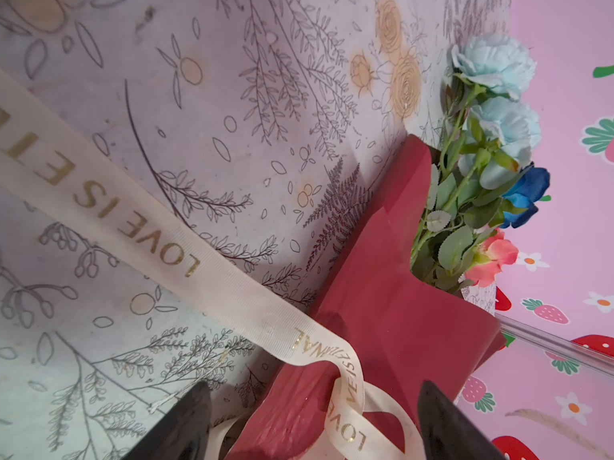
Q: Pixel (582,47) and pixel (156,86): which of them is farther from the lens? Reply in plain English.
A: Comparing pixel (582,47) with pixel (156,86), the object at greater depth is pixel (582,47).
Q: I'd like the distance from the camera to the cream lettered ribbon located at (109,214). Reply in plain English.
A: The cream lettered ribbon located at (109,214) sits 0.100 m from the camera.
Q: Can you tell how far pixel (494,15) is from the camera? Reply in plain English.
A: Looking through the camera, pixel (494,15) is about 0.288 m away.
Q: For the log: distance between the cream lettered ribbon located at (109,214) and pixel (156,86)? Reply in plain English.
A: The distance of the cream lettered ribbon located at (109,214) from pixel (156,86) is about 0.047 m.
Q: Taking depth into account, what's the distance between pixel (494,15) and pixel (151,136)? Reply in plain English.
A: The real-world distance between pixel (494,15) and pixel (151,136) is approximately 0.365 m.
Q: Looking at this photo, what's the depth of pixel (151,136)? Reply in plain English.
A: The camera's distance to pixel (151,136) comes out to 0.104 m.
Q: How far is pixel (256,296) from where the picture was taken? Reply in plain English.
A: As far as I can tell, pixel (256,296) is 0.137 m from the camera.
